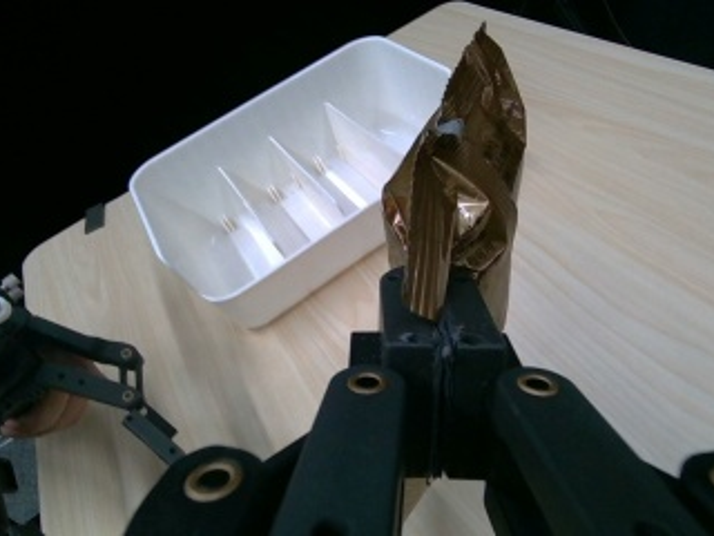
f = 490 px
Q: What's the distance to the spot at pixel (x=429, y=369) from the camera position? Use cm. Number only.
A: 8.0
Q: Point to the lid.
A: no lid in this image
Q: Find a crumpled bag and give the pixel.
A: (x=460, y=211)
